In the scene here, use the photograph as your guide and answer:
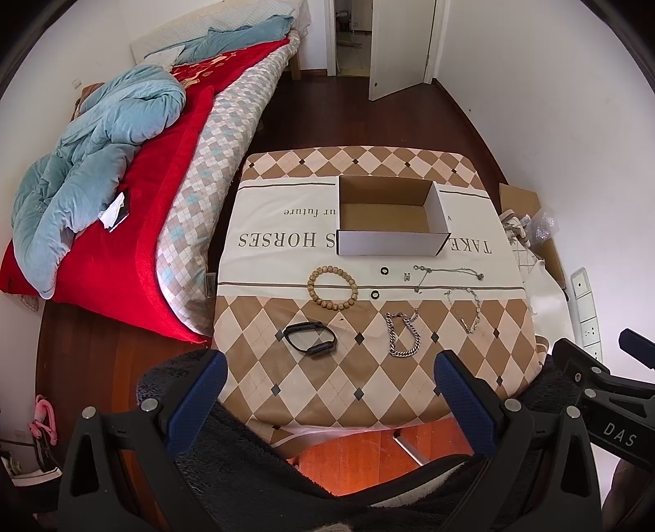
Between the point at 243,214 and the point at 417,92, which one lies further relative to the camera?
the point at 417,92

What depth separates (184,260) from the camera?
433mm

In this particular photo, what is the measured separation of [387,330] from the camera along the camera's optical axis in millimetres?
369

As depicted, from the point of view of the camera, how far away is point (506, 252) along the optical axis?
42.1 cm

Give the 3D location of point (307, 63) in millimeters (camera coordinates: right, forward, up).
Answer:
(-194, 1568, 1847)

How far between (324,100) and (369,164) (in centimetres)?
138.0

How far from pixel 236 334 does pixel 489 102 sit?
167.0cm

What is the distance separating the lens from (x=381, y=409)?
32.0 cm

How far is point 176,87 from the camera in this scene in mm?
499

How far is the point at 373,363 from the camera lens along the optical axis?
349 mm

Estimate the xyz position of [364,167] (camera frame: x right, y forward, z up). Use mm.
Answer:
(78, 514, 244)

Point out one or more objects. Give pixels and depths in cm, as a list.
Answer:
- box [391, 242]: 38.1 cm
- bed [197, 197]: 48.5 cm

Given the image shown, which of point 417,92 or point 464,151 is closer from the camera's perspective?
point 464,151

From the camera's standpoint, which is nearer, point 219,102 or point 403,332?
point 403,332

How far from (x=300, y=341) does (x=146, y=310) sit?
39.2 cm

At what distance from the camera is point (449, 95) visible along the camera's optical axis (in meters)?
1.43

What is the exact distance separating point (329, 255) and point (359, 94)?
1.72m

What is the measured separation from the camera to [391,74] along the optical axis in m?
1.34
